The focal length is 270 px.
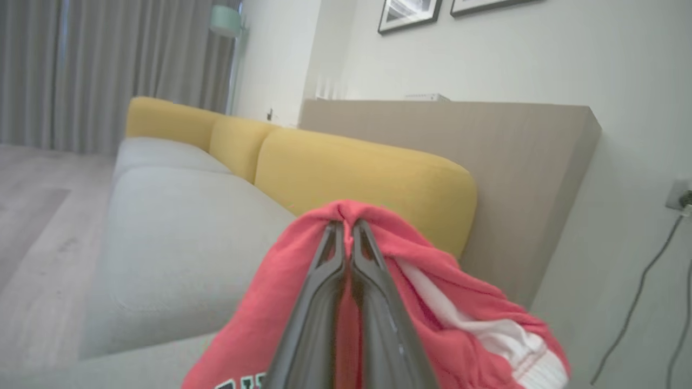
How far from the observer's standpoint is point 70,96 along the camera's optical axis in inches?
94.10

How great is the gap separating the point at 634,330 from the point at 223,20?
346.4 cm

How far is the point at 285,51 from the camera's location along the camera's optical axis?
204.5 cm

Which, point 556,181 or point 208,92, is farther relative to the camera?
point 208,92

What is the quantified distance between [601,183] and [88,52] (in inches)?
154.32

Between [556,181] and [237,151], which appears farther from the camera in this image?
[237,151]

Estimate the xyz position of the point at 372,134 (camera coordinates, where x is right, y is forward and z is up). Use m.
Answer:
(0.122, 1.260, 0.344)

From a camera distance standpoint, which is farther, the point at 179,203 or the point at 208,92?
the point at 208,92

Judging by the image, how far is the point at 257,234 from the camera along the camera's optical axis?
2.288 feet

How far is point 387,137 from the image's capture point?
1.179 meters

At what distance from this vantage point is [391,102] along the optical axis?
46.43 inches

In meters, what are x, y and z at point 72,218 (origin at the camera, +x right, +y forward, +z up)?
(-1.363, 1.249, -0.059)

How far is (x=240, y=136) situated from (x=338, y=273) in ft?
6.071

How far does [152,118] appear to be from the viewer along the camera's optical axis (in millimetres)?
2185

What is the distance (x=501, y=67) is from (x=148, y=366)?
1385mm

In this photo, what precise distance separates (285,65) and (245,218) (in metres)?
1.687

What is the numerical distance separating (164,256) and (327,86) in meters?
1.681

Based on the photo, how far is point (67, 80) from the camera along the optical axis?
7.702 ft

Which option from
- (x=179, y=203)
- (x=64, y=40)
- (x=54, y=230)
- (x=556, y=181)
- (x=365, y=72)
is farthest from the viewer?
(x=64, y=40)

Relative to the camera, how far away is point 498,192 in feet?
2.623

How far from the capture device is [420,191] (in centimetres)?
67.5

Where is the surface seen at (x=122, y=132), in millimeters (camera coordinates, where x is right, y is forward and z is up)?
(-2386, 2718, 791)

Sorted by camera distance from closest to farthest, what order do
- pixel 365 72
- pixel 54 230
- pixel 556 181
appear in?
pixel 556 181 < pixel 54 230 < pixel 365 72
